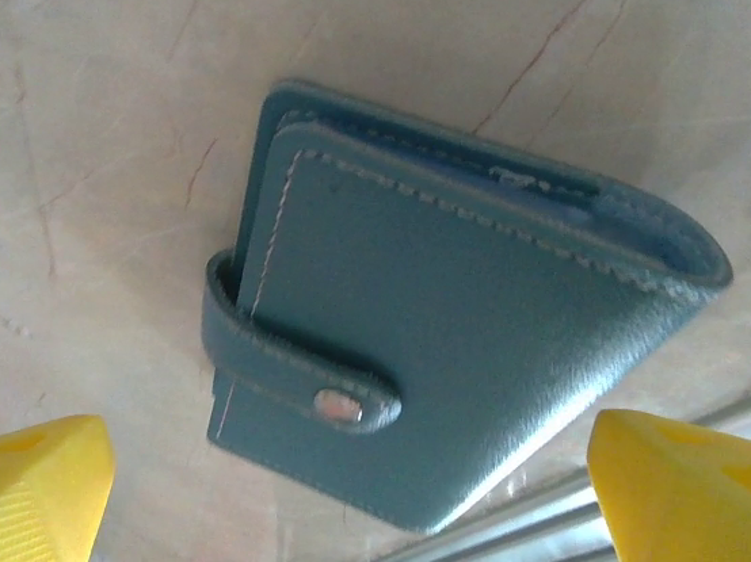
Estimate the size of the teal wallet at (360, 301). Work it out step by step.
Real span ≈ 7.8 cm
Endpoints: (220, 253), (607, 388)
Apparent span = √((607 − 220)² + (388 − 253)²) = 410 px
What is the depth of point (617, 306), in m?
0.079
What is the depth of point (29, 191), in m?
0.114
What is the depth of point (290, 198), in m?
0.085
